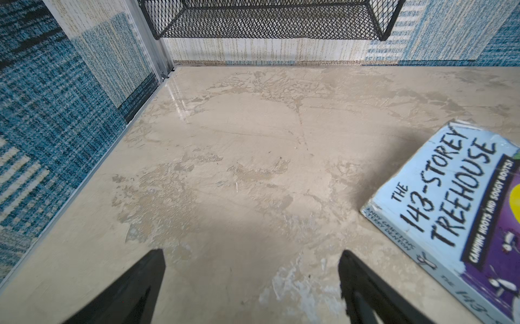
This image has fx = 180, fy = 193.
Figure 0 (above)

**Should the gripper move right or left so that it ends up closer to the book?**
right

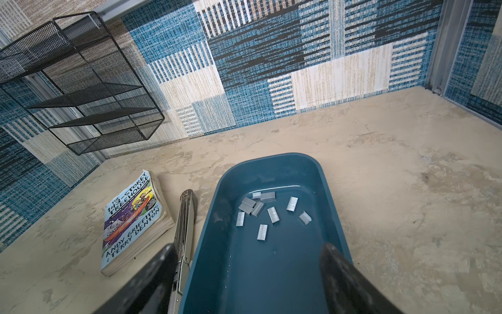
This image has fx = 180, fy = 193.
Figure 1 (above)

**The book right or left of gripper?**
left

